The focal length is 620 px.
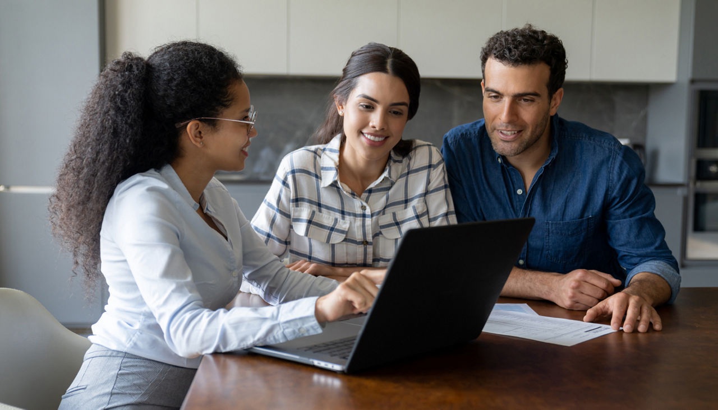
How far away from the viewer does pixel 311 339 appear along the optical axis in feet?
3.49

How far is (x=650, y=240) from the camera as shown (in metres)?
1.69

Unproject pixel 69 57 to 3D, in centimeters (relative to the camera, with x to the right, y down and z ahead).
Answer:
(-163, -83, 352)

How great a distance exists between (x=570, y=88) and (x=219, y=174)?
244 centimetres

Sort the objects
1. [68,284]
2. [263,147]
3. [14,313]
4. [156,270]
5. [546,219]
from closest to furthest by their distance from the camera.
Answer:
[156,270] < [14,313] < [546,219] < [68,284] < [263,147]

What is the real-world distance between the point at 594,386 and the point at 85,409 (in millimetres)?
842

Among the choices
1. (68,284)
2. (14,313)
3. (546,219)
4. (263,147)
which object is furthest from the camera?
(263,147)

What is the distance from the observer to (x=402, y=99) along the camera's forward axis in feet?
5.97

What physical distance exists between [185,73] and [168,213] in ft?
1.00

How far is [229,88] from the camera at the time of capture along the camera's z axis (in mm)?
1312

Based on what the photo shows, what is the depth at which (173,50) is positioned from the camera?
128cm

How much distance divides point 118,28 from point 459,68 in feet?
6.62

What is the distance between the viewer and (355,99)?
5.98 ft

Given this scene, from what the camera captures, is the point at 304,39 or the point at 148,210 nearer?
the point at 148,210

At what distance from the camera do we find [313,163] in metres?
1.87

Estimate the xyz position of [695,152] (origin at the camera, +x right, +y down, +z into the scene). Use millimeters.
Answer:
(2049, -323, 3801)

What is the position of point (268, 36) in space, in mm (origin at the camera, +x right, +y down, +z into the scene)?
(-537, -1003, 3699)

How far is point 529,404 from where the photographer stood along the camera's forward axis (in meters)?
0.81

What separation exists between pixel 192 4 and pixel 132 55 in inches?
100

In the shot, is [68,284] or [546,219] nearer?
[546,219]

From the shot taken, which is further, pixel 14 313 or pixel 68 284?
pixel 68 284

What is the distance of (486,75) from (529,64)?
135 mm

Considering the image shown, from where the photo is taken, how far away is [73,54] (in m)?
3.51
